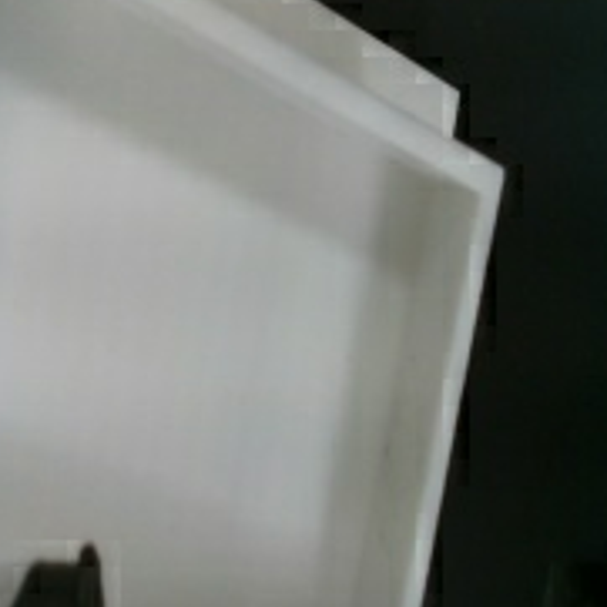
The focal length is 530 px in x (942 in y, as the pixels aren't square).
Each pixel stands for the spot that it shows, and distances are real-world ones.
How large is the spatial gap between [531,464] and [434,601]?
61 mm

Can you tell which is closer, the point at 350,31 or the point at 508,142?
the point at 350,31

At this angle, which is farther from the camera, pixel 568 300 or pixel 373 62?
pixel 568 300

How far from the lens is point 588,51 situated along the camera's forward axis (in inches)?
9.85

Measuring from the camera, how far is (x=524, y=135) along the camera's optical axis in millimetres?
247

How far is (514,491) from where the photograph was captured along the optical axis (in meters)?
0.262

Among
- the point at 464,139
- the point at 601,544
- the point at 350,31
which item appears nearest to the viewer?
the point at 350,31

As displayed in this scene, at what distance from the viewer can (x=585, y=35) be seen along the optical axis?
0.817ft

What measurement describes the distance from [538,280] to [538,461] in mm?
50

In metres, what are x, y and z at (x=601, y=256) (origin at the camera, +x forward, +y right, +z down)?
(0.261, 0.143, -0.013)

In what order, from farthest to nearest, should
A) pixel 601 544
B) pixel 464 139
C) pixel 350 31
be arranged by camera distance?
pixel 601 544 > pixel 464 139 > pixel 350 31

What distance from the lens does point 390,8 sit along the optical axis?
0.229m

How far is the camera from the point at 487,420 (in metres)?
0.255

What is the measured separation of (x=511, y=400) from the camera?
0.257 metres

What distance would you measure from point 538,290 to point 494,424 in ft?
0.135

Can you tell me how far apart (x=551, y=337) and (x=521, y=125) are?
60 millimetres

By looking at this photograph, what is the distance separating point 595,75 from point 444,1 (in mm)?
77

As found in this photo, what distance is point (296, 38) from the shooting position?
192 millimetres

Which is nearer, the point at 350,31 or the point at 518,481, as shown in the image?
the point at 350,31

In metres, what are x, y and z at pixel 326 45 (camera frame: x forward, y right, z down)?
(0.195, 0.009, -0.053)

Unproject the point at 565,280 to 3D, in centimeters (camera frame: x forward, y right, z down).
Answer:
(25.8, 12.5, -0.6)

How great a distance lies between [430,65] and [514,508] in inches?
5.03

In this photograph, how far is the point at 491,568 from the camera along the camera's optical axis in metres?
0.264
